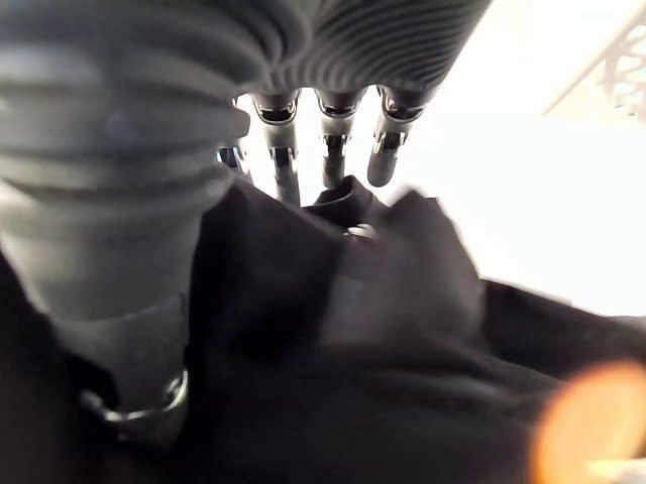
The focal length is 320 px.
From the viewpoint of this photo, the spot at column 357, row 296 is 10.5 cm away.
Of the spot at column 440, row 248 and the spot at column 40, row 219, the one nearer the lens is the spot at column 40, row 219.
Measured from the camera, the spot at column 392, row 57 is 7.7 cm away.
